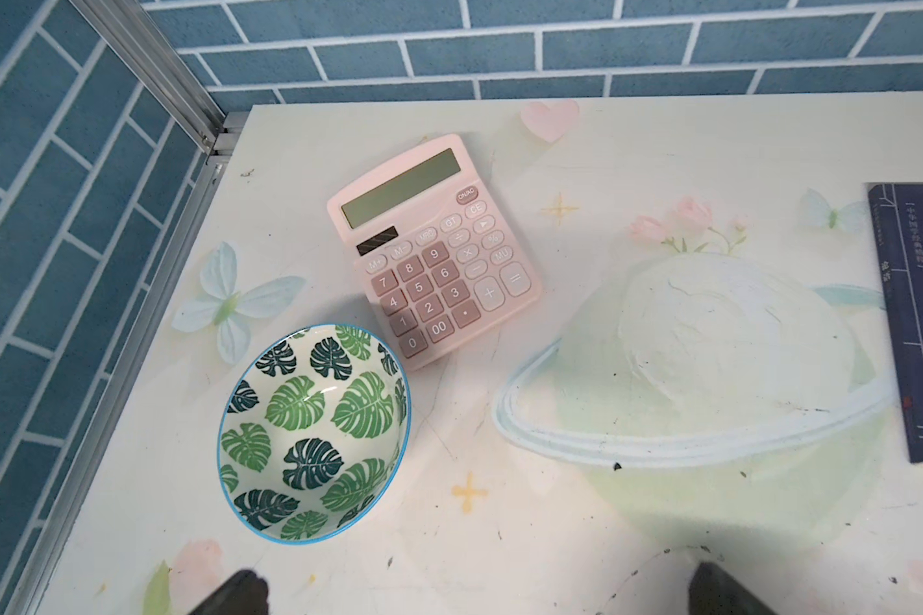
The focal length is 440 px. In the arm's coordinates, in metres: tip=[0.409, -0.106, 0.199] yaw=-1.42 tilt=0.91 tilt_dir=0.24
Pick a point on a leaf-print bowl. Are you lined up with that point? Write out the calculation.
Leaf-print bowl: at (317, 412)
Spot straight below the gripper: (512, 551)
Gap right in the picture ~ -0.134 m
Gap up in the picture ~ 0.082 m
Picture right, in the arm's axes = (cos(yaw), sin(yaw)) = (cos(-1.42), sin(-1.42)) = (0.150, -0.989)
Picture up, in the arm's axes = (-sin(yaw), cos(yaw)) = (0.989, 0.150)
Move = gap right * picture right + gap up * picture up = -0.134 * (0.150, -0.989) + 0.082 * (0.989, 0.150) = (0.061, 0.145) m
New position = tip + move = (0.409, -0.106) + (0.061, 0.145) = (0.470, 0.039) m
Length of the move = sqrt(0.061**2 + 0.145**2) = 0.157 m
Lined up (within 0.02 m)? 0.157 >= 0.02, so no
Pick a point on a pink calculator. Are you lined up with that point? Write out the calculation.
Pink calculator: at (443, 266)
Spot straight below the gripper: (512, 551)
Gap right in the picture ~ -0.044 m
Gap up in the picture ~ 0.178 m
Picture right, in the arm's axes = (cos(yaw), sin(yaw)) = (cos(-1.42), sin(-1.42)) = (0.150, -0.989)
Picture up, in the arm's axes = (-sin(yaw), cos(yaw)) = (0.989, 0.150)
Move = gap right * picture right + gap up * picture up = -0.044 * (0.150, -0.989) + 0.178 * (0.989, 0.150) = (0.169, 0.070) m
New position = tip + move = (0.409, -0.106) + (0.169, 0.070) = (0.578, -0.036) m
Length of the move = sqrt(0.169**2 + 0.070**2) = 0.183 m
Lined up (within 0.02 m)? 0.183 >= 0.02, so no
